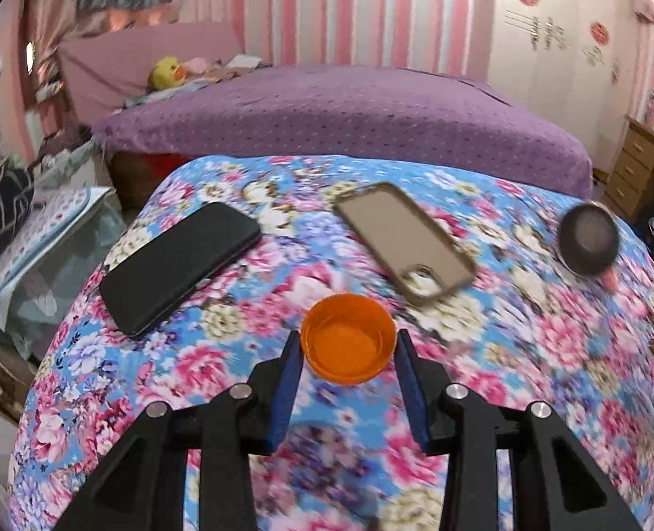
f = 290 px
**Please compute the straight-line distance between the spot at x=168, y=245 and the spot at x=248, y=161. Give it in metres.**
0.202 m

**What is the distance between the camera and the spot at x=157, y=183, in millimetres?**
1043 mm

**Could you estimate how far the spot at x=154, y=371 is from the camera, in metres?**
0.163 m

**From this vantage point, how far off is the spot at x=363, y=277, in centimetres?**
22.6 cm

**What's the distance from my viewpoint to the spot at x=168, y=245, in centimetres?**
23.4 cm

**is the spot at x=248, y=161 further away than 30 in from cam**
No

